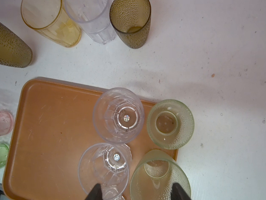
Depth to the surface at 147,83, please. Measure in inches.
12.4 inches
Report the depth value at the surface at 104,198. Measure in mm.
211 millimeters
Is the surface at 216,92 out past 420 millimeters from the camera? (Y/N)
N
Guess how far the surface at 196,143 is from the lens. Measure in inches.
11.2 inches
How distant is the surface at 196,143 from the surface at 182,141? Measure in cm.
8.8 centimeters
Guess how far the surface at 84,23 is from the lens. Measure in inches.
10.1 inches
